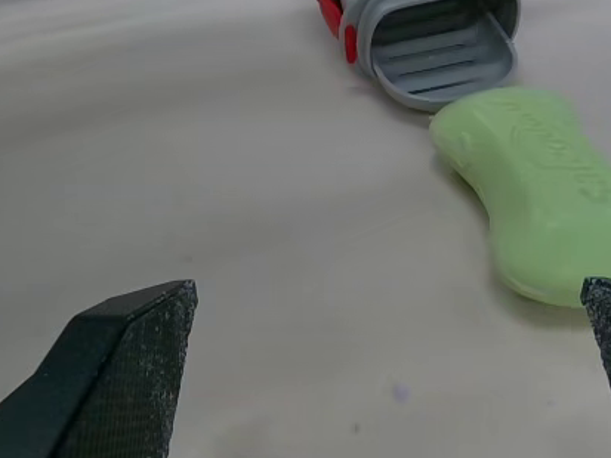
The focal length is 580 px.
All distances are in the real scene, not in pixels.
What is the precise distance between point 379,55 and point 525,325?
0.430 feet

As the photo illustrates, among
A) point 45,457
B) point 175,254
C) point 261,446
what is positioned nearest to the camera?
point 45,457

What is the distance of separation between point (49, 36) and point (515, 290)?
0.816 feet

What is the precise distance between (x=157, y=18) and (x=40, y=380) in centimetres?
25.6

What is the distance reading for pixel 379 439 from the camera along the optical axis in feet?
0.419

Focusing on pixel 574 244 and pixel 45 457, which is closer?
pixel 45 457

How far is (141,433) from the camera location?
0.076 meters

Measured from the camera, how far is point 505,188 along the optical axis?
16.2 centimetres

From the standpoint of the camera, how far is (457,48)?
23.7 cm

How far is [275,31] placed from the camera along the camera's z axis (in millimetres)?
270

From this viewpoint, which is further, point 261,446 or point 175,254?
point 175,254

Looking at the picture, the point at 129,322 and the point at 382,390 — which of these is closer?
the point at 129,322

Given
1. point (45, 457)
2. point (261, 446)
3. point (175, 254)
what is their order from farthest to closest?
point (175, 254)
point (261, 446)
point (45, 457)

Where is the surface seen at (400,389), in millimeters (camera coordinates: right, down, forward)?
(23, 39, 138)

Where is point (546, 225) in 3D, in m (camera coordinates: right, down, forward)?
(0.063, -0.001, 0.147)

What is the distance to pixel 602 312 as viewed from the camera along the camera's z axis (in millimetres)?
95

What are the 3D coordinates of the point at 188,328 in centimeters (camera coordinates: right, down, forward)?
(-2.1, 1.8, 10.3)

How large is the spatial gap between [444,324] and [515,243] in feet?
0.094

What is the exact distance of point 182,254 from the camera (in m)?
0.176

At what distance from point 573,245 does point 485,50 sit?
0.120 meters

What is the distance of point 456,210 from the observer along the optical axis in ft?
0.610

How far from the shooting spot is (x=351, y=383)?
0.140 m

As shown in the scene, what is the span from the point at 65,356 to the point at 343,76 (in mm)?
200
